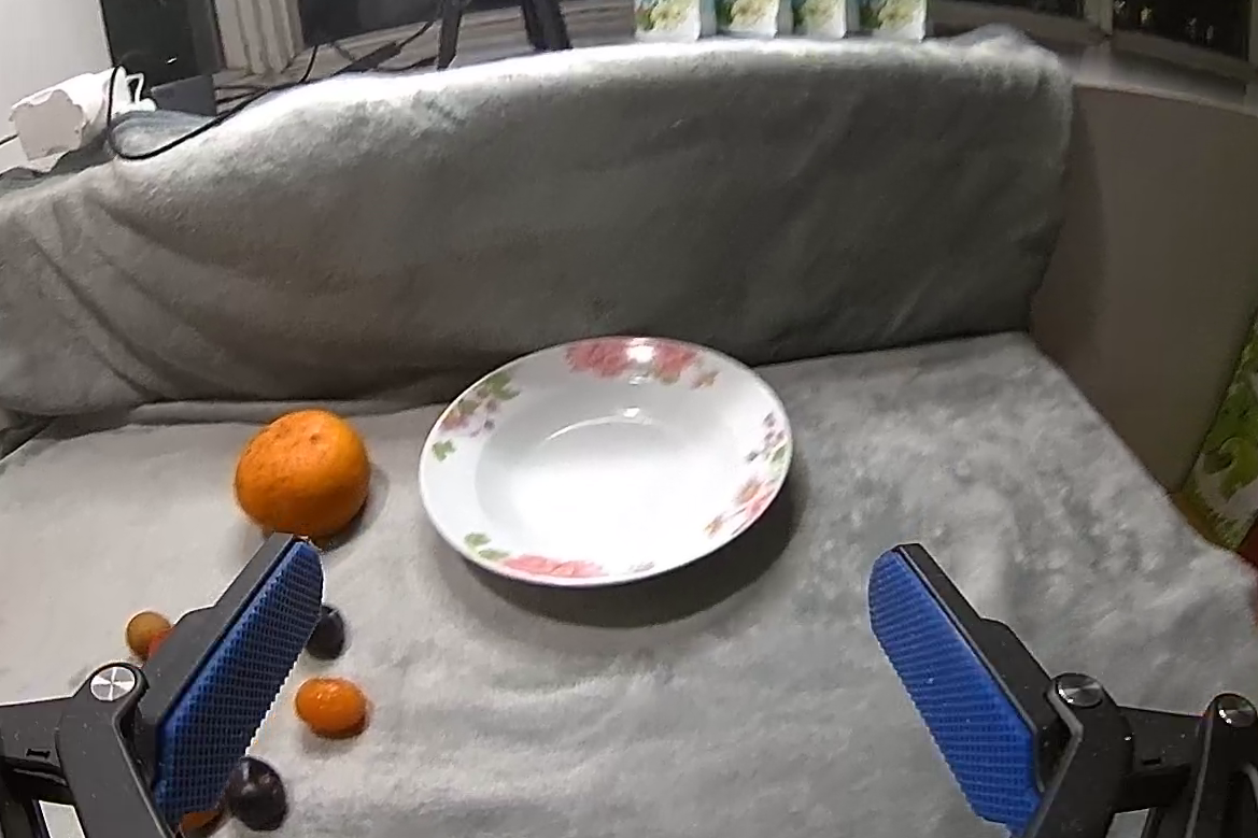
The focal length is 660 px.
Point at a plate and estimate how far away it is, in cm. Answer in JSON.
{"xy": [736, 506], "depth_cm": 28.3}
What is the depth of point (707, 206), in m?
0.357
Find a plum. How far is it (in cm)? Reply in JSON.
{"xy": [256, 794], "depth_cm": 18.0}
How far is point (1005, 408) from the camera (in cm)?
33.5
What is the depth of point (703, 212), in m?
0.359
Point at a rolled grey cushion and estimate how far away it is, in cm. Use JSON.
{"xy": [521, 238], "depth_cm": 35.7}
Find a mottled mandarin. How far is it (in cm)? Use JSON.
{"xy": [302, 473], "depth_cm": 29.8}
